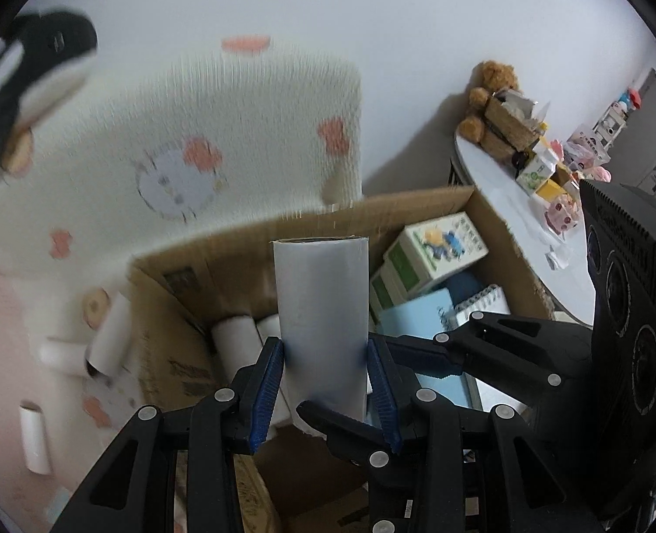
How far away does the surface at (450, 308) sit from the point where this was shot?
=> 0.203m
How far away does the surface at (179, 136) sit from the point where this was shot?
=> 0.216m
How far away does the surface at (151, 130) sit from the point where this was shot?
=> 0.193m
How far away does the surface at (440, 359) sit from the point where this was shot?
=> 0.122m
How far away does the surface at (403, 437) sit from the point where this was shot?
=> 0.060m
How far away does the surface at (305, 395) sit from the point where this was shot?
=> 0.110m
